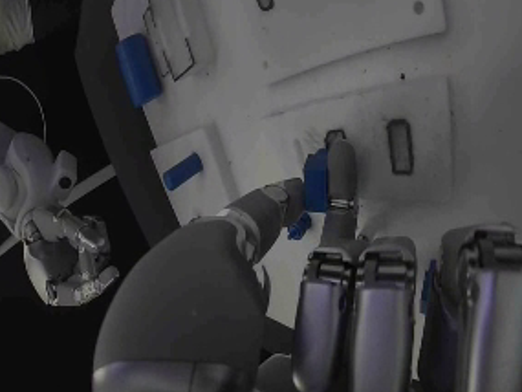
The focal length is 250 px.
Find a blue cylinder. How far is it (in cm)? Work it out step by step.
Pixel: (134, 59)
Endpoints: (128, 36), (147, 101)
Apparent size = √((147 − 128)² + (101 − 36)²) = 68 px
Actual size ≈ 6.1 cm
Distance = focal length × actual size ÷ apparent size = 250 × 6.1 ÷ 68 = 22.4 cm
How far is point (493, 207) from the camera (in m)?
0.102
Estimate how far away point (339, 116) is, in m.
0.130
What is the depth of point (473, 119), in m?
0.093
